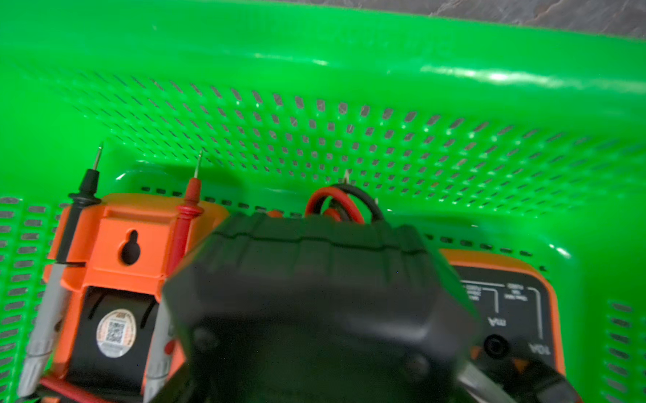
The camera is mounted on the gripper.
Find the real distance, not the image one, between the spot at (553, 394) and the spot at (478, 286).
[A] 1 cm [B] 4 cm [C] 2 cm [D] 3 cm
B

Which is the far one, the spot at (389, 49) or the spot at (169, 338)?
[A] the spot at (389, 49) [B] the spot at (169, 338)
B

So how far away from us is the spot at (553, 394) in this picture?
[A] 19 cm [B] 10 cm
B

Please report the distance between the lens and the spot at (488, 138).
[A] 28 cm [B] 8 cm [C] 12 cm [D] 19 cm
B

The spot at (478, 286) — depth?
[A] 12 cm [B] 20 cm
A

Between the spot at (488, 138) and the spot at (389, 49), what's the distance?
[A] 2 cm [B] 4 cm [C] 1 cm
B

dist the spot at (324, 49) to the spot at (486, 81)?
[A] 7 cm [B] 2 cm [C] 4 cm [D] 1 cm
C

